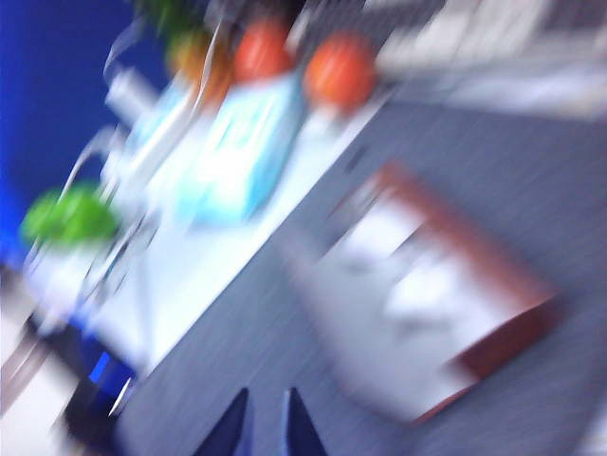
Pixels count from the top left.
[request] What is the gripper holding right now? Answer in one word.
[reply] Nothing
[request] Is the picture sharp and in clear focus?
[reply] No, the picture is very blurry.
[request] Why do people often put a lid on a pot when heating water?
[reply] A lid traps heat and steam, so the water boils faster.
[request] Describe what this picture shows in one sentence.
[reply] A blurry, tilted view shows an open reddish-brown box with pale contents on a dark grey surface, with round orange-red items, a light blue packet and something bright green beyond it.
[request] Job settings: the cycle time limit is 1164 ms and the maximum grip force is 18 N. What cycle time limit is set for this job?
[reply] 1164 ms
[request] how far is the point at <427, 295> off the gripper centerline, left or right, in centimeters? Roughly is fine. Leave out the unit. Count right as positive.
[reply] +8
